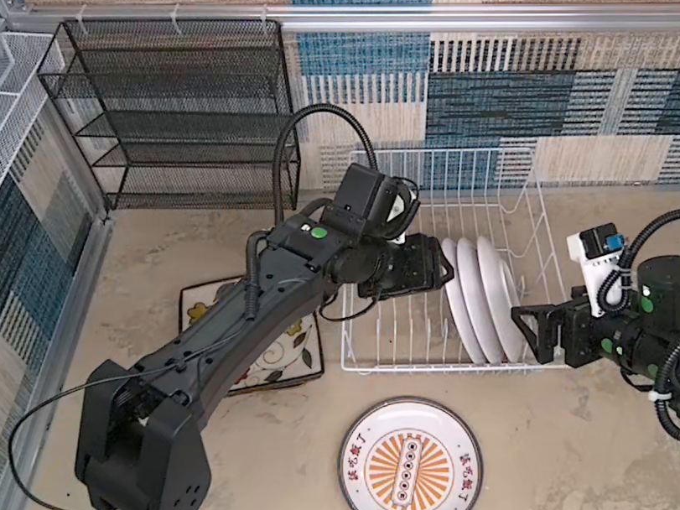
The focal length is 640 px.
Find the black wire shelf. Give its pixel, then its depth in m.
(167, 114), 1.113 m
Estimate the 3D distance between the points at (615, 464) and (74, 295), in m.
0.948
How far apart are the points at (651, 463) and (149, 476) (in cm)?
70.7
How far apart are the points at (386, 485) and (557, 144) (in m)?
0.691
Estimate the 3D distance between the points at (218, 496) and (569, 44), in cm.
87.1
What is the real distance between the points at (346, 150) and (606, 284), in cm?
64.6
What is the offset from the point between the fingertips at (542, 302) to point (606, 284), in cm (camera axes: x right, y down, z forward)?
3.7, -2.7, -11.7
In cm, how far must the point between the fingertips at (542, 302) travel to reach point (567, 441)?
26.8
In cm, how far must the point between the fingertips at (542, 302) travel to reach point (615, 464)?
29.8
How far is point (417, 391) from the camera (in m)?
0.982
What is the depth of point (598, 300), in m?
0.659
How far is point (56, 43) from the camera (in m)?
0.914
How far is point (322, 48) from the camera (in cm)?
102.9
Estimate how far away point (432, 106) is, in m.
1.125
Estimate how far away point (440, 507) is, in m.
0.853
